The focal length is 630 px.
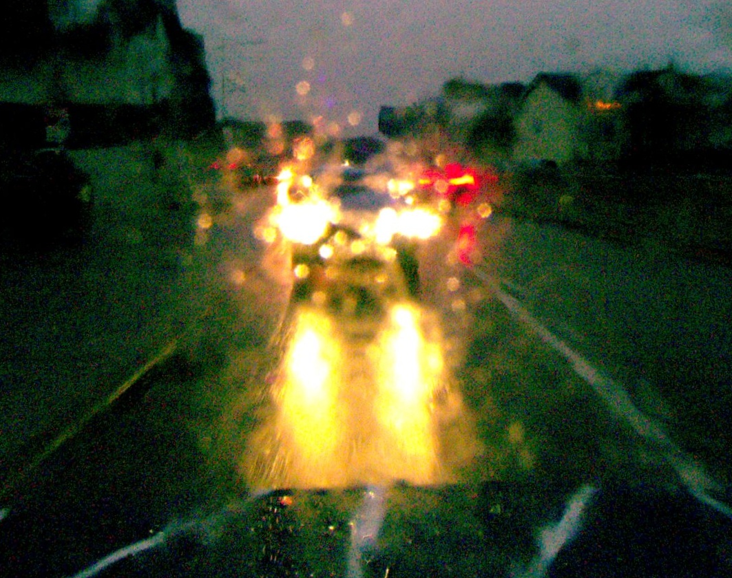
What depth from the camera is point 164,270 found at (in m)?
10.4

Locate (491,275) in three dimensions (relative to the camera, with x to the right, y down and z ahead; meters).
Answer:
(1.88, -0.23, 9.39)

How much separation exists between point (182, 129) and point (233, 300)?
50.0ft

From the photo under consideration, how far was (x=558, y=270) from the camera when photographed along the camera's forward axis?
31.5 feet

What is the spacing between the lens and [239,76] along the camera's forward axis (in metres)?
33.0

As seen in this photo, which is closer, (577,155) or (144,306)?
(144,306)

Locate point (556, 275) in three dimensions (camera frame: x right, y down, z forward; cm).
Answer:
(279, -23, 917)

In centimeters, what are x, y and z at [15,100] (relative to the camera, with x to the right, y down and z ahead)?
(-1363, -733, 2371)

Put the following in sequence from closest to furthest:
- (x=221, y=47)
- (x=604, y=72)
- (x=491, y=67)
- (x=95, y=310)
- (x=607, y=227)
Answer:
(x=95, y=310), (x=607, y=227), (x=221, y=47), (x=604, y=72), (x=491, y=67)

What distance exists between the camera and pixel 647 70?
44.5 metres

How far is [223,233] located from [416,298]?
9.01m

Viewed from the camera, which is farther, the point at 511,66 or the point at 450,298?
the point at 511,66

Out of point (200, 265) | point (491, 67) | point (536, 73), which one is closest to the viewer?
point (200, 265)

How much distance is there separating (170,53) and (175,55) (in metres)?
0.35

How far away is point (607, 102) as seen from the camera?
5119 cm

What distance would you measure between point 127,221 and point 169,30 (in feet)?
58.2

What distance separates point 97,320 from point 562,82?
174 feet

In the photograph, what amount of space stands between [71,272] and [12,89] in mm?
18447

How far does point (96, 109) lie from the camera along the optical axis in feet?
78.1

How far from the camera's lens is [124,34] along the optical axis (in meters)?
23.1

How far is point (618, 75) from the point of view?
181 ft

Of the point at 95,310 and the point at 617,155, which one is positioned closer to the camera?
the point at 95,310

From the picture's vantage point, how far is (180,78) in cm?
3428
